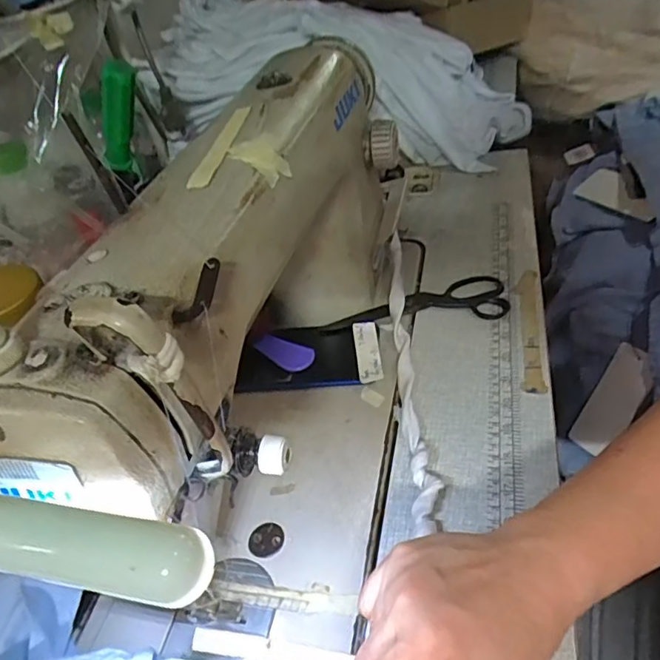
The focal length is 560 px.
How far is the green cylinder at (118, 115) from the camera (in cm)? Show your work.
Endpoints: (117, 59), (117, 171)
Actual size ~ 8.9 cm
Size in the image = 171 - 59 = 112 px
Distance from the camera = focal length * actual size / size in the image = 560 * 8.9 / 112 = 44.5 cm
